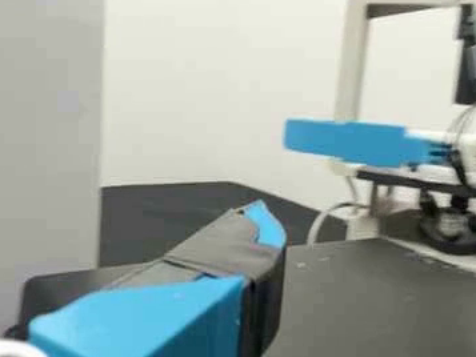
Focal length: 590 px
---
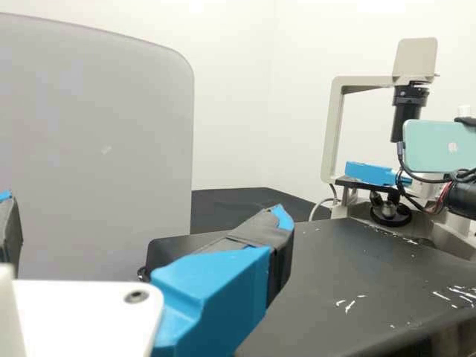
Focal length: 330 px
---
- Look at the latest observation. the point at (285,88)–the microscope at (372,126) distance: 0.382 meters
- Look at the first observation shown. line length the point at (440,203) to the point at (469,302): 0.272 meters
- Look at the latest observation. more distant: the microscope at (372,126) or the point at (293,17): The point at (293,17)
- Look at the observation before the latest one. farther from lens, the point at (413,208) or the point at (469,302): The point at (413,208)
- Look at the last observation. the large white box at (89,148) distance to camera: 0.378 meters
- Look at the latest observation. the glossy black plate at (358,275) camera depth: 0.356 meters
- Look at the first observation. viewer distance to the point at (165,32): 1.248 meters
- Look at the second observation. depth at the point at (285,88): 1.282 meters
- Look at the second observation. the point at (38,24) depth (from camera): 0.331 meters
